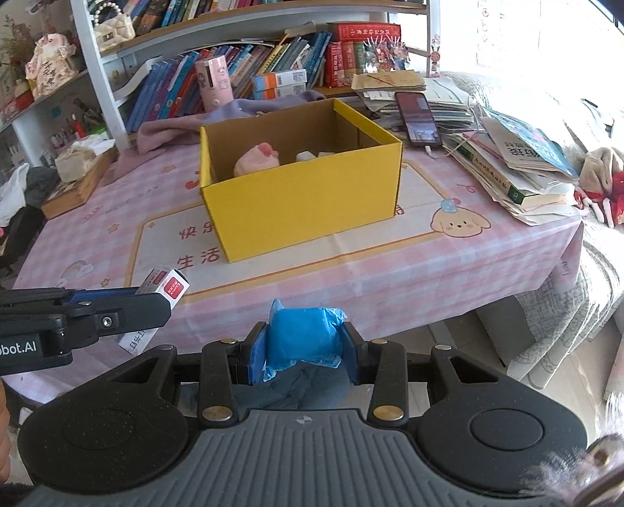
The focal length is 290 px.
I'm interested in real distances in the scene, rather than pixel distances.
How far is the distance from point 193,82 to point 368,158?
0.649 m

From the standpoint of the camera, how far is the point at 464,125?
1.912 feet

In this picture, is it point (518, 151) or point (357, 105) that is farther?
point (357, 105)

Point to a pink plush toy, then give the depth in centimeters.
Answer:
[256,157], 40.6 centimeters

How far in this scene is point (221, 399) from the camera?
6.2 cm

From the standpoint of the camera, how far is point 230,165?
1.602ft

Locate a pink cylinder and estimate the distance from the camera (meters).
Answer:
(212, 81), 0.621 meters

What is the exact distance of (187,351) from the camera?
362 millimetres

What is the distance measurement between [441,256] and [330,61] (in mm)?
694

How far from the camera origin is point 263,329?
0.131m

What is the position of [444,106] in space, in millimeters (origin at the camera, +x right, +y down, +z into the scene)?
(339, -365, 566)

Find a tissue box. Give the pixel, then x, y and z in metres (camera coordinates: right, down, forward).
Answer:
(84, 155), at (-0.525, -0.250, 0.522)

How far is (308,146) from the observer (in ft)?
1.658

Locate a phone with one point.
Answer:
[417,116]

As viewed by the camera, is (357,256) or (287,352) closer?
(287,352)

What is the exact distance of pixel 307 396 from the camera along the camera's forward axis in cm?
87.0

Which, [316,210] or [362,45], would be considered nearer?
[316,210]

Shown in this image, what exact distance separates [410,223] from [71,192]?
72.5 centimetres

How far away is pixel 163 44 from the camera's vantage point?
0.688 m

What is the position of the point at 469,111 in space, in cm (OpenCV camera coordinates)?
(41.7, -37.0, 57.4)

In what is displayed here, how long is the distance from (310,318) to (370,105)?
2.041 ft

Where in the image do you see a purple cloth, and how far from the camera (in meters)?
(187, 124), 0.623 meters
